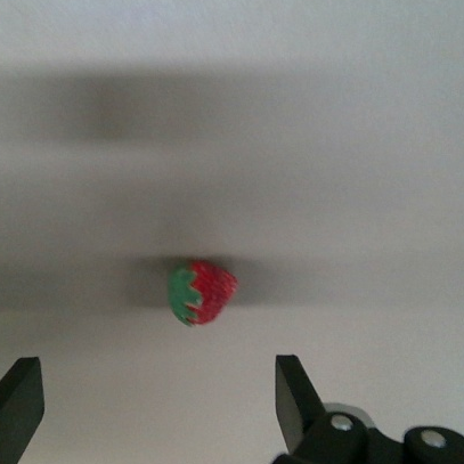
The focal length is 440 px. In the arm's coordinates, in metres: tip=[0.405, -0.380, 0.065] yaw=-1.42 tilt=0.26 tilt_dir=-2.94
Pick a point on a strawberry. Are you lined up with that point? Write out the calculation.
Strawberry: pixel (202, 289)
Going straight down, the gripper lands at: (163, 292)
Gap right in the image ~ 0.018 m
Gap up in the image ~ 0.008 m
Image right, in the arm's axes = (cos(yaw), sin(yaw)) = (cos(-1.42), sin(-1.42)) = (0.150, -0.989)
Image up, in the arm's axes = (-sin(yaw), cos(yaw)) = (0.989, 0.150)
Move = gap right * image right + gap up * image up = 0.018 * (0.150, -0.989) + 0.008 * (0.989, 0.150) = (0.011, -0.017) m
Goal = tip + move = (0.405, -0.380) + (0.011, -0.017) = (0.416, -0.397) m
Distance to move = sqrt(0.011**2 + (-0.017)**2) = 0.02025 m
Lined up (within 0.02 m)? 0.02025 >= 0.02, so no
